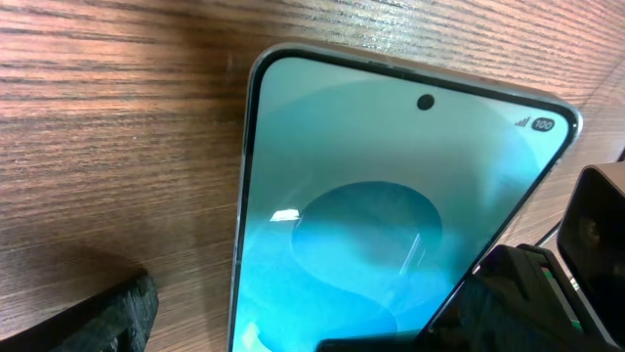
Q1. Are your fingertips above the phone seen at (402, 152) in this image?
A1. no

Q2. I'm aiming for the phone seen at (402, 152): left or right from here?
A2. right

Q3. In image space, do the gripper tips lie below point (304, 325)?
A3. no

